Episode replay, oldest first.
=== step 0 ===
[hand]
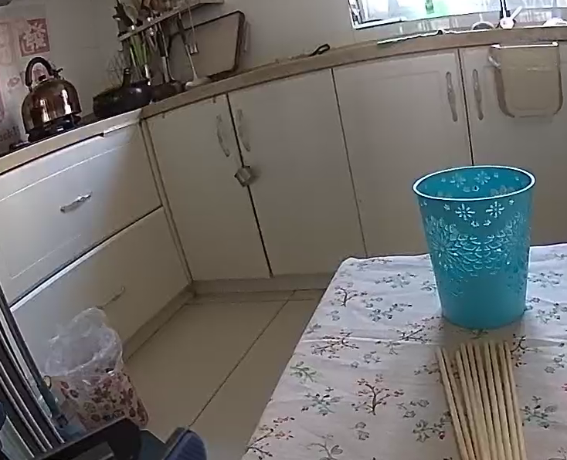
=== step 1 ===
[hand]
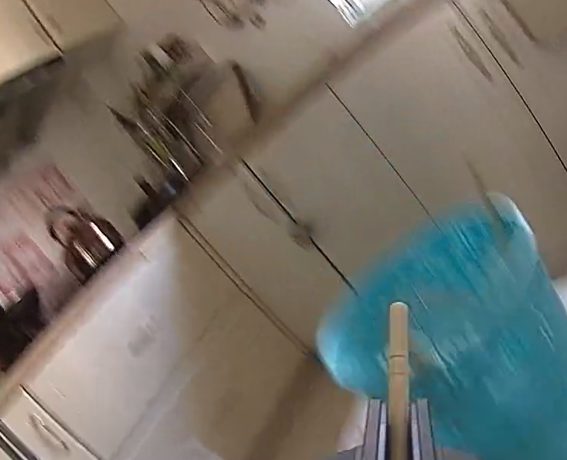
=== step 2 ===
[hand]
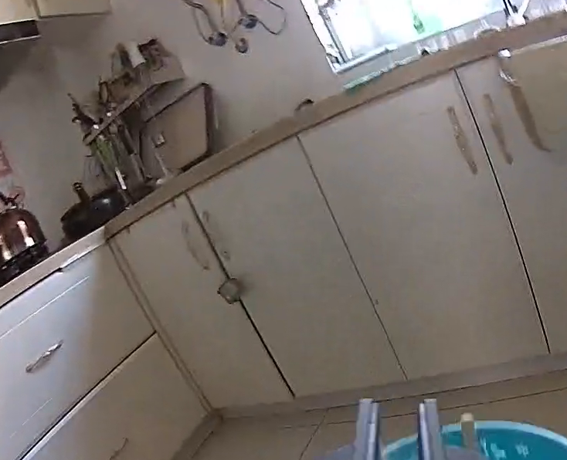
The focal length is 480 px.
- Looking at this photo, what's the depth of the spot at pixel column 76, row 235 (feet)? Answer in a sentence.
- The distance from the camera to the spot at pixel column 76, row 235 is 5.2 feet.
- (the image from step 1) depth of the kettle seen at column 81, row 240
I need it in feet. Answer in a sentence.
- The estimated depth of the kettle seen at column 81, row 240 from the camera is 5.4 feet.
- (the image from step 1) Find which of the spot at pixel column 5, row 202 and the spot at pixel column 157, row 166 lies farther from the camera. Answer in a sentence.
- Comparing the spot at pixel column 5, row 202 with the spot at pixel column 157, row 166, the object at greater depth is the spot at pixel column 157, row 166.
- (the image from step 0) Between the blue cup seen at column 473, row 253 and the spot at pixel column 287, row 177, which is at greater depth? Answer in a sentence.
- Between the blue cup seen at column 473, row 253 and the spot at pixel column 287, row 177, the greater distance from the camera belongs to the spot at pixel column 287, row 177.
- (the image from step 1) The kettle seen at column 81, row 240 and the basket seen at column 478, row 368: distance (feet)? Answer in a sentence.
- As the crow flies, the kettle seen at column 81, row 240 to the basket seen at column 478, row 368 is 5.5 feet.
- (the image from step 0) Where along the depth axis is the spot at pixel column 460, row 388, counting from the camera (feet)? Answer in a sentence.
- The scene depth at the spot at pixel column 460, row 388 is 1.3 feet.
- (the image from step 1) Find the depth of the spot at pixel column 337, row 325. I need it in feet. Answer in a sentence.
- The range from the camera to the spot at pixel column 337, row 325 is 0.9 feet.
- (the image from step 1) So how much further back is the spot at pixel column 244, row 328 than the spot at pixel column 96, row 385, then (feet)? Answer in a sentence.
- The spot at pixel column 244, row 328 is farther from the camera than the spot at pixel column 96, row 385 by 1.3 feet.
